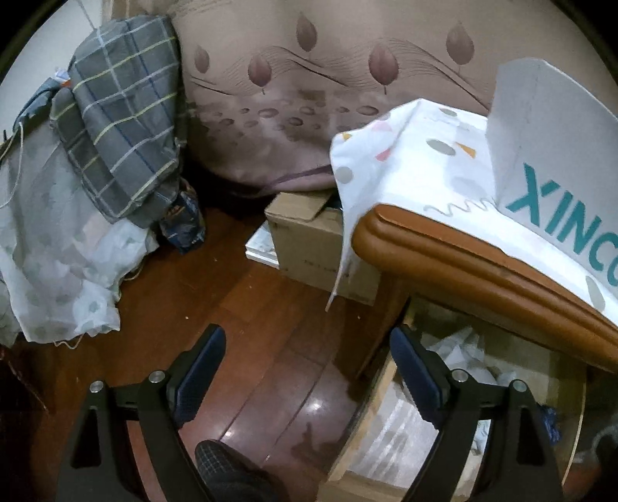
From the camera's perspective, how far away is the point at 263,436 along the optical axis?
42.1 centimetres

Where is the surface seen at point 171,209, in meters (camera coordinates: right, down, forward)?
(-0.424, -0.161, 0.639)

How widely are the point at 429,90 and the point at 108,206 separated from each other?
93.8 centimetres

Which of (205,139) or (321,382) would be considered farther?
(205,139)

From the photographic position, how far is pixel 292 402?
18.54 inches

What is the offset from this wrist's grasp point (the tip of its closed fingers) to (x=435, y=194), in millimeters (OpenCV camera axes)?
(82, -78, 4)

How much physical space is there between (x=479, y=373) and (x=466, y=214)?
0.564 ft

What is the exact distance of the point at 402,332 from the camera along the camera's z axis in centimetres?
9.8

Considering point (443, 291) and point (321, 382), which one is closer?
point (443, 291)

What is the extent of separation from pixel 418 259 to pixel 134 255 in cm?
85.7

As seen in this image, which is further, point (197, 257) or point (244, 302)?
point (197, 257)

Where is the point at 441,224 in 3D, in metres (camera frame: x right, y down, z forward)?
(0.075, -0.021, 0.118)

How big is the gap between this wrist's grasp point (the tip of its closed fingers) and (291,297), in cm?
52.2

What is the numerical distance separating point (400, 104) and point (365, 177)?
0.609 ft

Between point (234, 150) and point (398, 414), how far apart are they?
70.5 centimetres

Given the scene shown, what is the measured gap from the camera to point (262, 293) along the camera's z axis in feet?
2.174

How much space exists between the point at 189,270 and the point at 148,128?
1.634ft

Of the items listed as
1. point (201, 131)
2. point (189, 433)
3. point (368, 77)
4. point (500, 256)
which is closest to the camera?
point (500, 256)

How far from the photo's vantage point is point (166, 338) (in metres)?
0.581

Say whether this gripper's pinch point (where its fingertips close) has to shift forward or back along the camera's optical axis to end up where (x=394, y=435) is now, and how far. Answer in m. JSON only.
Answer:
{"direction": "forward", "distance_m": 0.086}

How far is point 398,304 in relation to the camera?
211 mm

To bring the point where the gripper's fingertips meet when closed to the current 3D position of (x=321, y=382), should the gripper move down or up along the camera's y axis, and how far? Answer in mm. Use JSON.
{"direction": "down", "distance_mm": 243}

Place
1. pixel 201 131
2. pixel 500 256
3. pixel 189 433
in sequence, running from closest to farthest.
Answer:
pixel 500 256 < pixel 189 433 < pixel 201 131

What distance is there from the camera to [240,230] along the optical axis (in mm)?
838

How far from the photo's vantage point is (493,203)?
128 mm

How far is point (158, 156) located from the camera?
54.3cm

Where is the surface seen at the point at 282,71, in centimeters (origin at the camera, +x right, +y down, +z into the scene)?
(-5.8, -41.6, 39.5)
